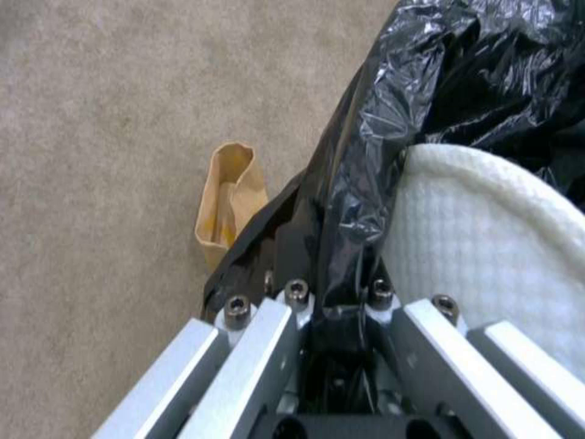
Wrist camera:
(1) Less than 70 centimetres from the camera: is that where the paper bag at <228, 202> is? Return a boolean.
Solution: true
(2) I want to know how far point <122, 108> is from the camera. I need it in centimeters. Roughly is fine.
Solution: 55
(3) Please report the distance between the lens and point <257, 75>. I need it in centimeters. Roughly is fine.
Solution: 68
(4) Find the real distance, not the image one, between point <86, 74> and the paper bag at <228, 202>. I need it in centimeters. Roughly is fine.
Solution: 34
(5) Out of point <305, 22> and point <123, 203>, which one is the farther away?
Solution: point <305, 22>
(6) What's the range from the camera to point <211, 208>? I need it in centimeters. Roughly is fine.
Solution: 46
(7) Quick sanity check: point <93, 105> more than 70 centimetres out from the camera? Return a boolean.
Solution: false
